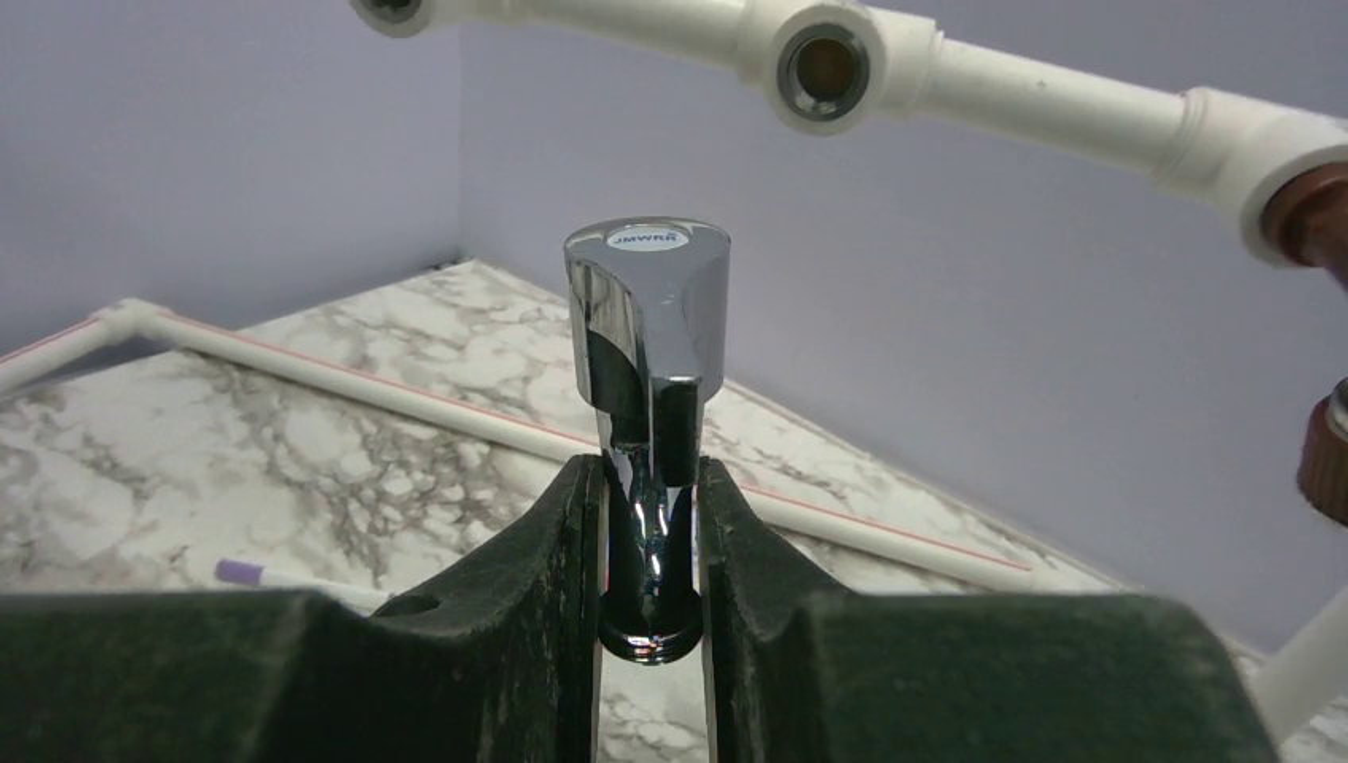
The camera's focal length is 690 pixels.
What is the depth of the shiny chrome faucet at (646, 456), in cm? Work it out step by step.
Physical size: about 8.0 cm
Opposite edges: (646, 218), (646, 662)
Apparent size = 662 - 218 = 444 px
Distance from the camera = focal length * physical size / apparent size = 690 * 8.0 / 444 = 12.4 cm
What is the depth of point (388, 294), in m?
0.809
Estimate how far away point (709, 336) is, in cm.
12.0
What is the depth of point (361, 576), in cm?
47.7
